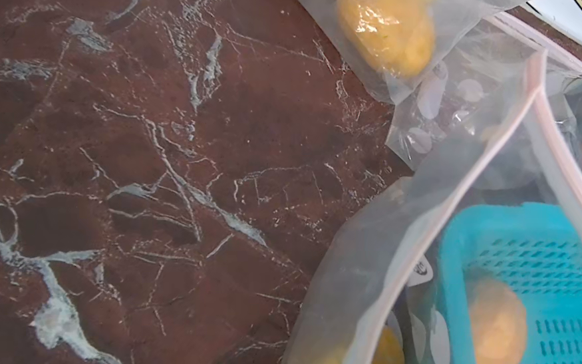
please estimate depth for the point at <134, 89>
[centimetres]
33.3 cm

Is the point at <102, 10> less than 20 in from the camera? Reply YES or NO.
YES

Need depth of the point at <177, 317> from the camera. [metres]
0.290 m

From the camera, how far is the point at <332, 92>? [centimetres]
37.4 cm

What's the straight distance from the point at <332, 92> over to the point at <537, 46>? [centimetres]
24.8 cm

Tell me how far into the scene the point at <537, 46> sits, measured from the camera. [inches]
17.4 in

